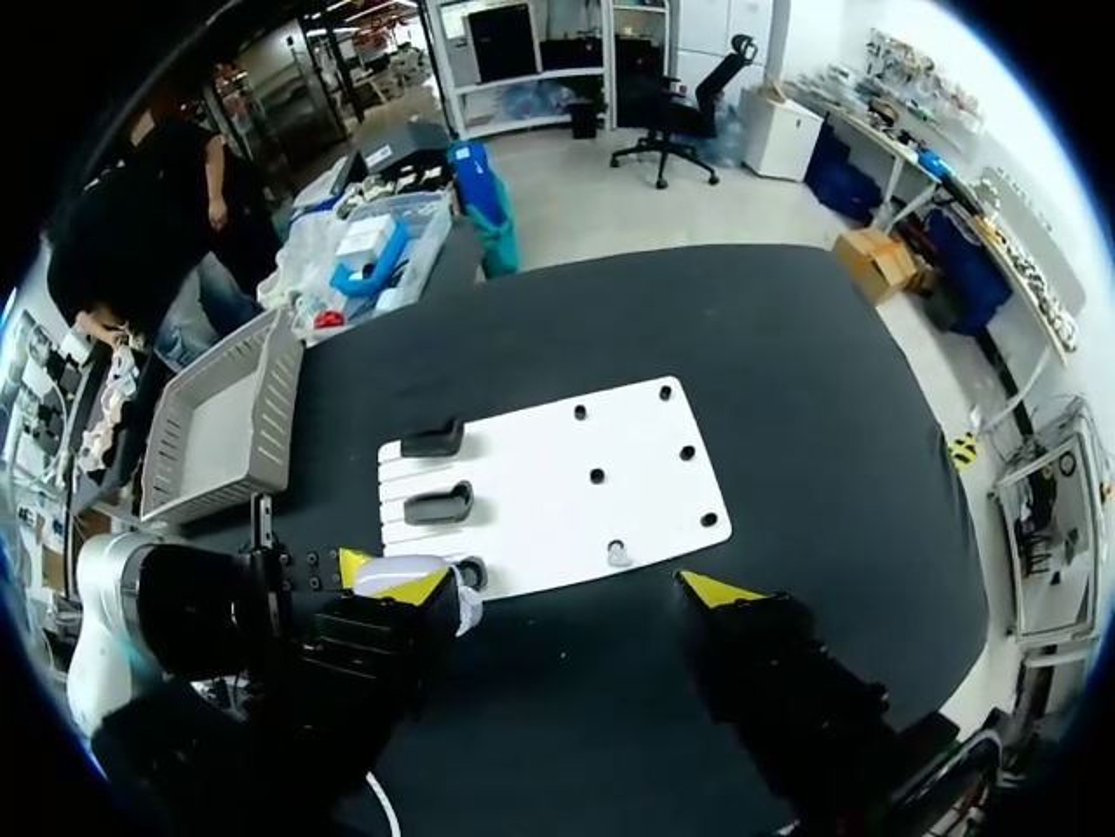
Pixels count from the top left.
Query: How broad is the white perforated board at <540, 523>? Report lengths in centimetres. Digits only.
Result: 15.5
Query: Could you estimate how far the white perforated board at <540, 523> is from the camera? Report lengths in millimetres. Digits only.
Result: 294
